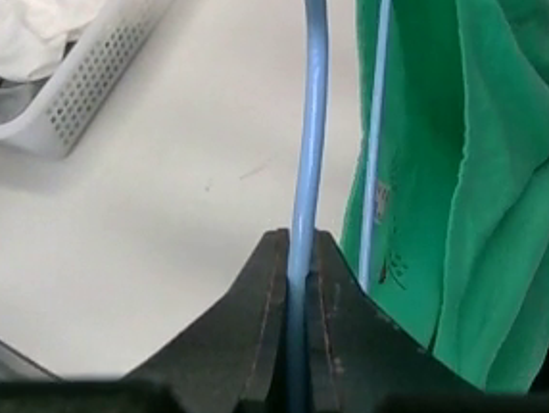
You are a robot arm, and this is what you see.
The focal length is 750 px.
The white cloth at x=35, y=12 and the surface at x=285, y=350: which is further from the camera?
Between the surface at x=285, y=350 and the white cloth at x=35, y=12, the one that lies farther from the camera is the white cloth at x=35, y=12.

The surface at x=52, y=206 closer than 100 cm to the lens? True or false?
true

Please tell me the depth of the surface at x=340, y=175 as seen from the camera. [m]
The z-distance from the camera to the surface at x=340, y=175 is 0.653 m.

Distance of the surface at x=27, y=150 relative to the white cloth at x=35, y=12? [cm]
The surface at x=27, y=150 lies at a distance from the white cloth at x=35, y=12 of about 13.3 cm.

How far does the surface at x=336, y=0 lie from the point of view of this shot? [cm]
The distance from the camera to the surface at x=336, y=0 is 76.2 cm.

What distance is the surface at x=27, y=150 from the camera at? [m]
In this image, the depth of the surface at x=27, y=150 is roughly 0.707 m.

